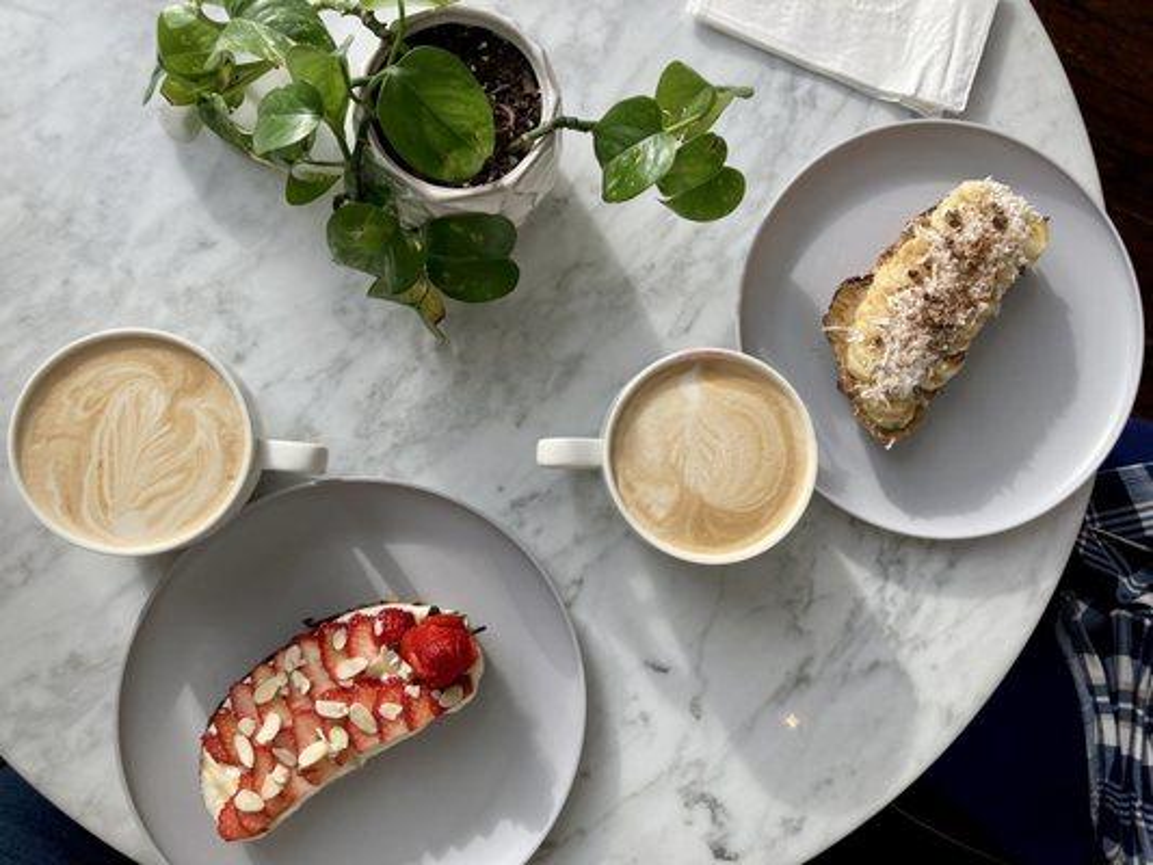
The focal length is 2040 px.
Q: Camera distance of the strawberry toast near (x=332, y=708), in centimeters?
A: 95.9
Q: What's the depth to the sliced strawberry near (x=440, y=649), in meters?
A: 0.941
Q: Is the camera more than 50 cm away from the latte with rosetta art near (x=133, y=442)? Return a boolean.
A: true
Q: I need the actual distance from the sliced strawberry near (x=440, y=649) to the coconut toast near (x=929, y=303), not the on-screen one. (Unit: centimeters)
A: 28.3
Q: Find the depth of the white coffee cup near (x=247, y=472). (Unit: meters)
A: 0.932
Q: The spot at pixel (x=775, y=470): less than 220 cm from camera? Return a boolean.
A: true
